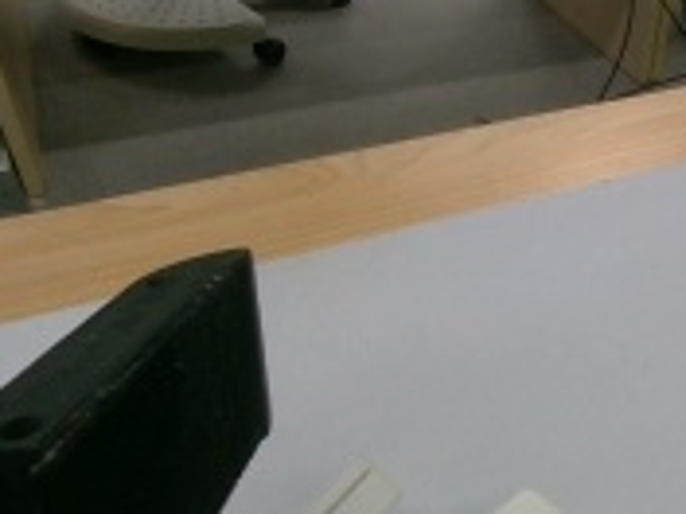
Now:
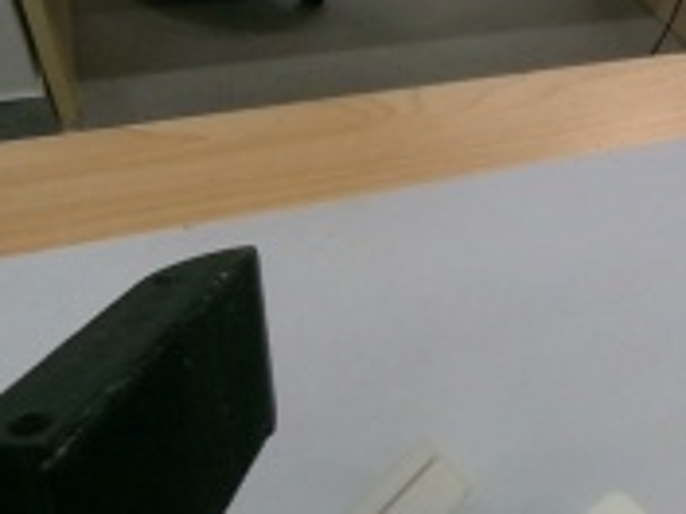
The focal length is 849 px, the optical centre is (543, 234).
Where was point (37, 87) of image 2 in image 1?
[1, 161]
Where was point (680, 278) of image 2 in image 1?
[594, 307]
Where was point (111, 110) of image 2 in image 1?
[77, 179]
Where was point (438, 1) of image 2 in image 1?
[394, 55]
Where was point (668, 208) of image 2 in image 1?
[584, 246]
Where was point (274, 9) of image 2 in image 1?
[234, 71]
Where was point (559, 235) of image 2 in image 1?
[487, 276]
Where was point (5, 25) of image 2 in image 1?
out of view
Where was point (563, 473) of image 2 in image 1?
[489, 481]
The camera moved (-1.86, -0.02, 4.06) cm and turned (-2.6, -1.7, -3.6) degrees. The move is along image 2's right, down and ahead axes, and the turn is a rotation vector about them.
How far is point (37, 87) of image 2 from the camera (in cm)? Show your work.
In image 1: (1, 161)
Lens distortion: small
Corrected for the turn = (1, 161) rotated by (2.6, 1.7, 3.6) degrees = (40, 91)
Shift in y = 91 - 87 = 4 px, too small to triangulate
Depth: about 128.1 cm
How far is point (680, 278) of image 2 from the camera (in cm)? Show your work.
In image 1: (594, 307)
Lens distortion: small
Corrected for the turn = (594, 307) rotated by (2.6, 1.7, 3.6) degrees = (616, 272)
Shift in x = 616 - 680 = -64 px
Pixels from centre = 616 - 543 = 73 px
Depth = (focal length * move right - pixels from centre * move ahead) / shift = (849 * (-1.86) - 73 * 4.06) / (-64) = (-1579.14 - 296.38) / (-64) = -1875.52 / (-64) = 29.3 cm
